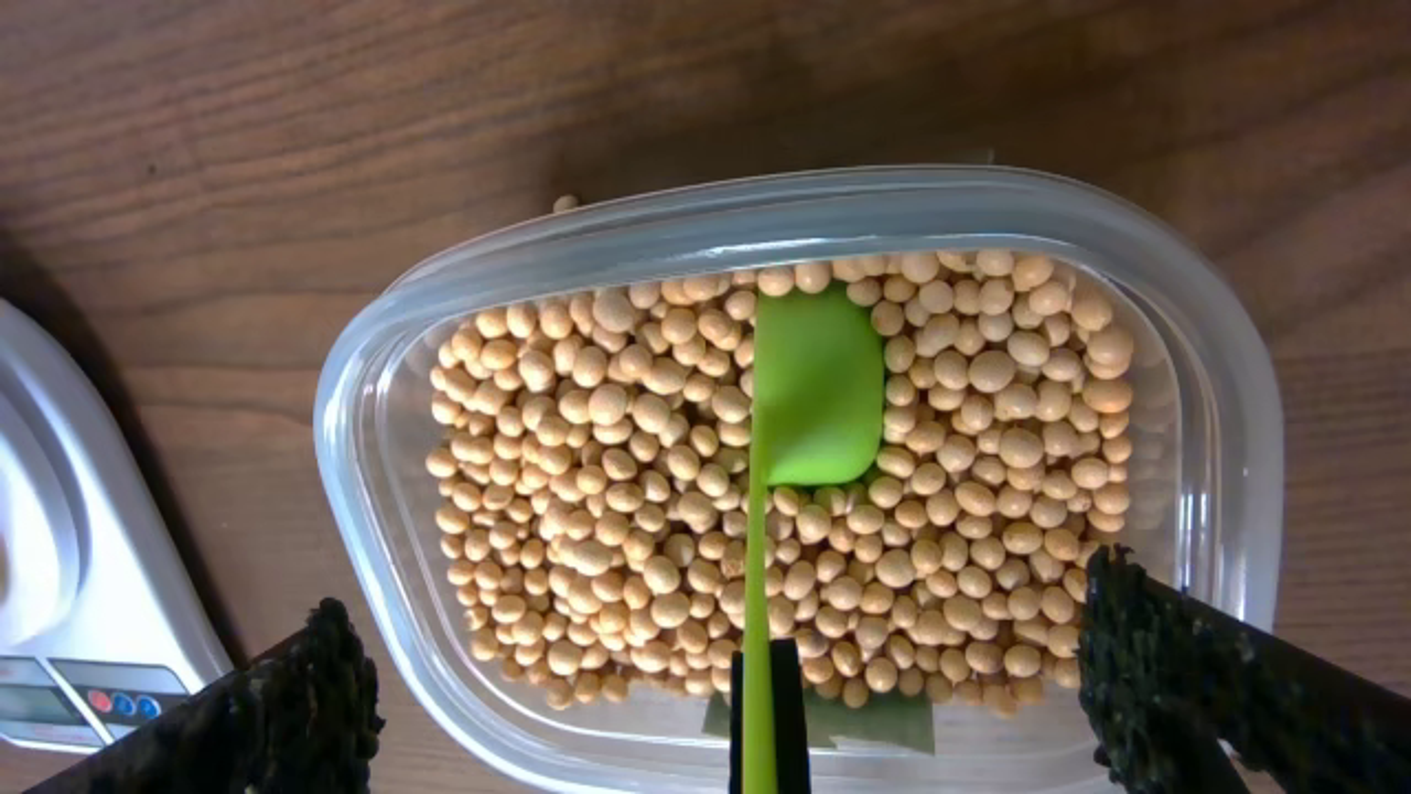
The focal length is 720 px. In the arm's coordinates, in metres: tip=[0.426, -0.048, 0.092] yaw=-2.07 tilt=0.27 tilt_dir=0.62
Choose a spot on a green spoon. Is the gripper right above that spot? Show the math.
Green spoon: at (821, 376)
Going straight down, the gripper lands at: (763, 490)
Offset right in the image ≈ 0.010 m
Offset up in the image ≈ 0.025 m
Image right, in the arm's axes = (cos(yaw), sin(yaw)) = (cos(-2.07), sin(-2.07)) = (-0.479, -0.878)
Image up, in the arm's axes = (-sin(yaw), cos(yaw)) = (0.878, -0.479)
Move = offset right · image right + offset up · image up = 0.010 · (-0.479, -0.878) + 0.025 · (0.878, -0.479) = (0.017, -0.021) m
Goal = tip + move = (0.426, -0.048) + (0.017, -0.021) = (0.443, -0.069) m
Length of the move = √(0.017² + (-0.021)²) = 0.027 m
Lined up (within 0.02 m)? 0.027 ≥ 0.02, so no
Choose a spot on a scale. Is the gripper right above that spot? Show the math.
Scale: at (111, 647)
Going straight down, the gripper lands at: (763, 490)
Offset right in the image ≈ -0.254 m
Offset up in the image ≈ -0.113 m
Image right, in the arm's axes = (cos(yaw), sin(yaw)) = (cos(-2.07), sin(-2.07)) = (-0.479, -0.878)
Image up, in the arm's axes = (-sin(yaw), cos(yaw)) = (0.878, -0.479)
Move = offset right · image right + offset up · image up = -0.254 · (-0.479, -0.878) + (-0.113) · (0.878, -0.479) = (0.022, 0.277) m
Goal = tip + move = (0.426, -0.048) + (0.022, 0.277) = (0.448, 0.229) m
Length of the move = √(0.022² + 0.277²) = 0.278 m
Lined up (within 0.02 m)? 0.278 ≥ 0.02, so no
